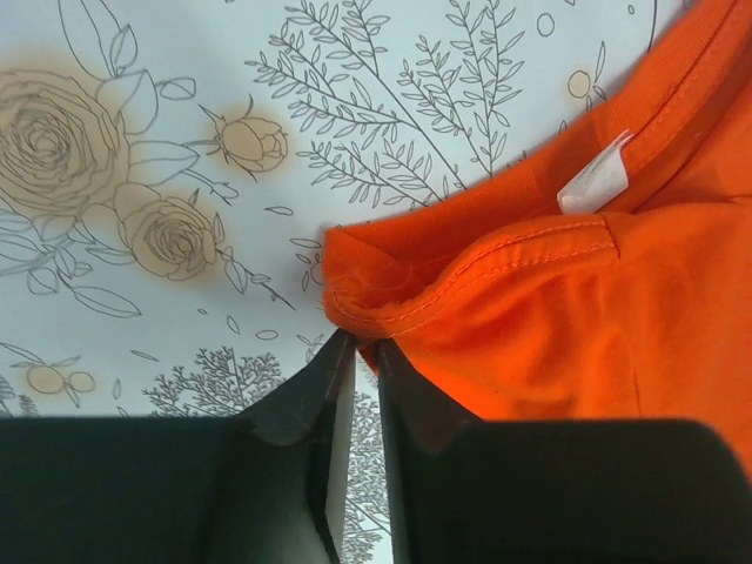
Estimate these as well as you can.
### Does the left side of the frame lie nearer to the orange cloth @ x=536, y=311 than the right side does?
No.

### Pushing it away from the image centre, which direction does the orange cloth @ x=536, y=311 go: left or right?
Right.

